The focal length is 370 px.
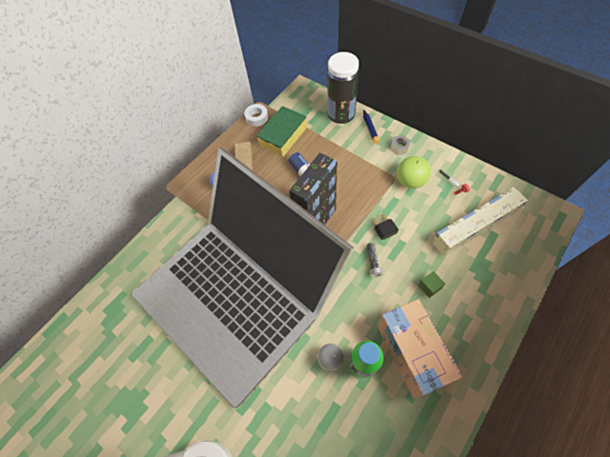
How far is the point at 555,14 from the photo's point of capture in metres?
2.10

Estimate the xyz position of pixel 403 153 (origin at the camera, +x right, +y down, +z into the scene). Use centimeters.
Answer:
(22.3, -16.9, 84.7)

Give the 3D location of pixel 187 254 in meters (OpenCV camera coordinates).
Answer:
(-0.236, 0.052, 0.750)

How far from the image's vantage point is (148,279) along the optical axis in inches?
28.81

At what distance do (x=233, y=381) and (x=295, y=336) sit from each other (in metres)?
0.13

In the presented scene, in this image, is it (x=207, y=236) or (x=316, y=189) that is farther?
(x=207, y=236)

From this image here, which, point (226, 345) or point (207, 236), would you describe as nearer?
point (226, 345)

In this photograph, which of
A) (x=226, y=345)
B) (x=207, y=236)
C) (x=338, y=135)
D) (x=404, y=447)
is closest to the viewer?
(x=404, y=447)

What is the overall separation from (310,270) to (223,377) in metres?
0.23

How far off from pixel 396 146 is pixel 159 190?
69.5 cm

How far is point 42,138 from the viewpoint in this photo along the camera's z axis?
75.2 centimetres

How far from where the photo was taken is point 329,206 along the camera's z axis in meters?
0.74

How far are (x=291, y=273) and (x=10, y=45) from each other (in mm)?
611

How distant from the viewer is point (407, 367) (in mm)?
579

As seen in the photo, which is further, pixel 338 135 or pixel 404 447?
pixel 338 135

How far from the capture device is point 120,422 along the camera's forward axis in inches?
24.75

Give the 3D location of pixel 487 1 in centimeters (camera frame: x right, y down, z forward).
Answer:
(92.5, -115.1, 189.9)

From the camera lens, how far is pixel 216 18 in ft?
3.13

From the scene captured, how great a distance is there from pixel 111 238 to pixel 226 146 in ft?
1.47

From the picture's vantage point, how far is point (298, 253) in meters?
0.64

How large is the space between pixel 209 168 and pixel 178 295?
304mm

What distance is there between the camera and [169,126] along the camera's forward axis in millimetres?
1009

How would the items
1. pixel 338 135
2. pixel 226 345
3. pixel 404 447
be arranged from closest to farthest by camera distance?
pixel 404 447 → pixel 226 345 → pixel 338 135
